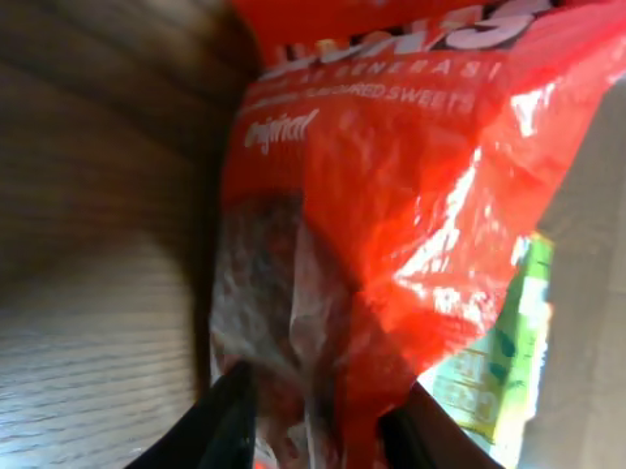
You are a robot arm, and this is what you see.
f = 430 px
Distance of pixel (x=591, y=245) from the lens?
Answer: About 0.645 meters.
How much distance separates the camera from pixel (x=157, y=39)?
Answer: About 0.116 meters.
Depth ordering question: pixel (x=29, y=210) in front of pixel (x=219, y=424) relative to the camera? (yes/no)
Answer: No.
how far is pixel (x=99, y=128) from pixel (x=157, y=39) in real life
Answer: About 0.030 meters.
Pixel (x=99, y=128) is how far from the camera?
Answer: About 0.108 meters.
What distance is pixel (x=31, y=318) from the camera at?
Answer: About 0.102 meters.
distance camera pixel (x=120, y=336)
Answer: About 0.119 meters.
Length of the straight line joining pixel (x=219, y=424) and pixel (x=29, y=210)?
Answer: About 0.071 meters.
